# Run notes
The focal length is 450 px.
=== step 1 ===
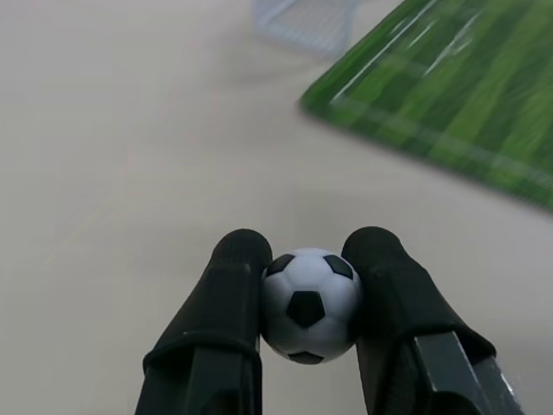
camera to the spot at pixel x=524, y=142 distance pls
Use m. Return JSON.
{"value_m": 0.19}

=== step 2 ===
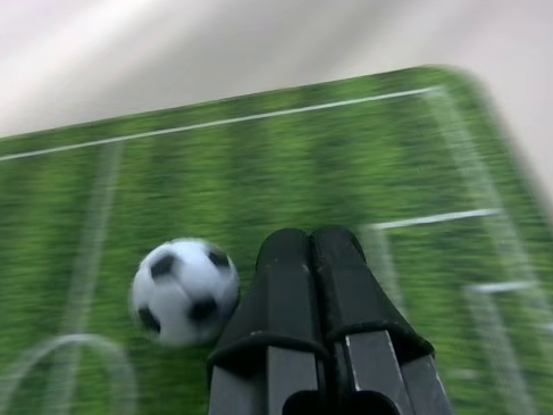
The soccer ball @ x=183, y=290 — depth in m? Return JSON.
{"value_m": 0.09}

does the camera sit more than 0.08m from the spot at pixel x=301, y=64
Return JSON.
{"value": true}

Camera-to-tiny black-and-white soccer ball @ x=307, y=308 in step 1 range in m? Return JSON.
{"value_m": 0.08}

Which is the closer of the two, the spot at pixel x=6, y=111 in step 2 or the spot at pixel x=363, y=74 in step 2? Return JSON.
{"value": "spot at pixel x=363, y=74 in step 2"}

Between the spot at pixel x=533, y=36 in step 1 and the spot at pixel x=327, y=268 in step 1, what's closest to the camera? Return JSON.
{"value": "spot at pixel x=327, y=268 in step 1"}

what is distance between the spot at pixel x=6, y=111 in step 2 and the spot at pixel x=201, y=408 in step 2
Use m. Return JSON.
{"value_m": 0.15}

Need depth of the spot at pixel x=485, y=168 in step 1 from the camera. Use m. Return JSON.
{"value_m": 0.18}

